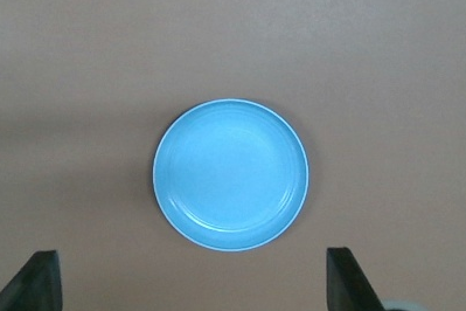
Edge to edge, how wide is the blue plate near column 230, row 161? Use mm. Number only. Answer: 196
